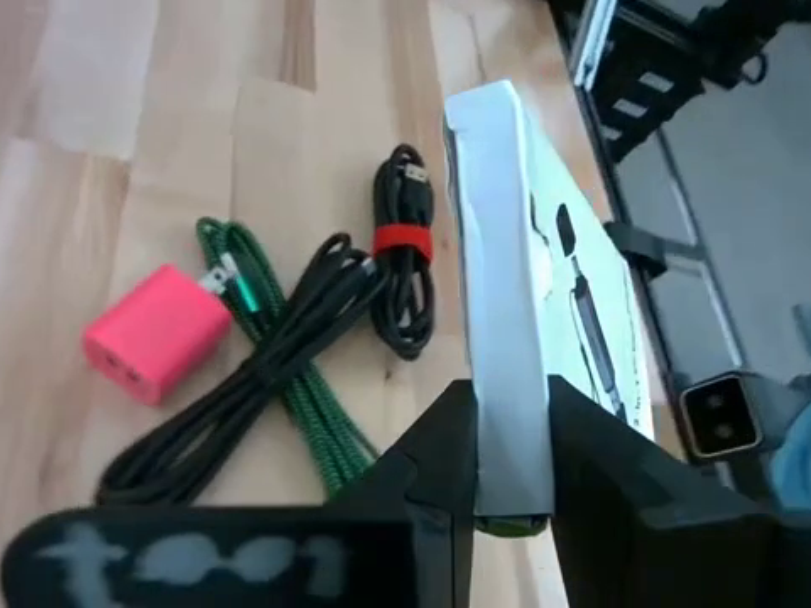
Query: If both were the same real size, which would look smaller in the photo: the white package at (500, 465) or the pink charger at (156, 331)?
Result: the pink charger
Query: Which is nearer to bumping into the bottom border of the picture: the pink charger at (156, 331) or the white package at (500, 465)?
Result: the white package
Query: Panning a tight window horizontally from the white package at (500, 465) toward the pink charger at (156, 331): is that a pan to the left or right?
Result: left
Query: Moving your eyes upward from the bottom of the picture, which do you hit first: the white package at (500, 465) or the pink charger at (156, 331)?
Result: the white package
Query: Comparing closeness to the camera, which of these claims is accurate: the white package at (500, 465) is nearer or the pink charger at (156, 331) is nearer?
Result: the white package is nearer
Query: Which way would a fan aimed from the white package at (500, 465) at the pink charger at (156, 331) push the air, right or left as seen by the camera?
Result: left
